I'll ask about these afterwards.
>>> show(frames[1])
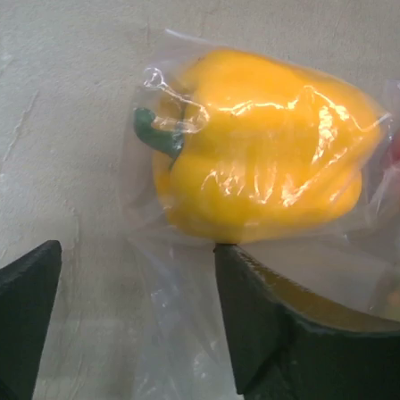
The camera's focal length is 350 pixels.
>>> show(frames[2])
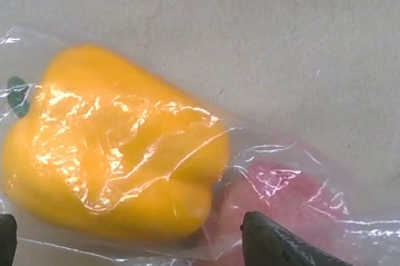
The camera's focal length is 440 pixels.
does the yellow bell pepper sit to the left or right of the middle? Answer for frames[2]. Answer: Left
